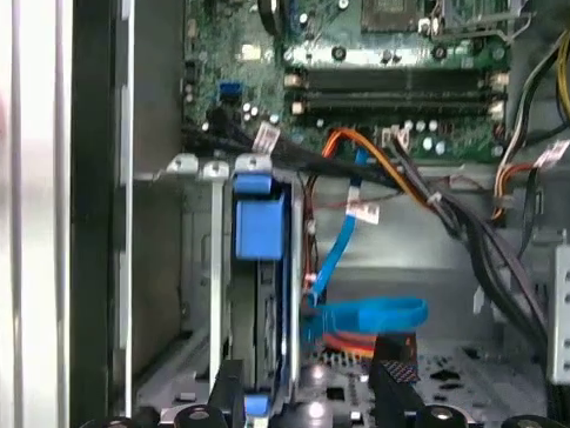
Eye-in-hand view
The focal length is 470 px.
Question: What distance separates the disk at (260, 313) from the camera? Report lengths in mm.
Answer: Roughly 228 millimetres

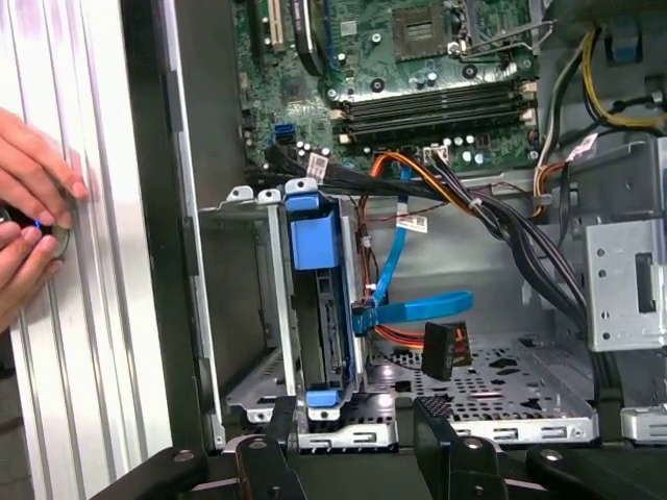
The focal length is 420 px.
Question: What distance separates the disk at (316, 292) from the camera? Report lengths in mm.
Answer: Roughly 226 millimetres

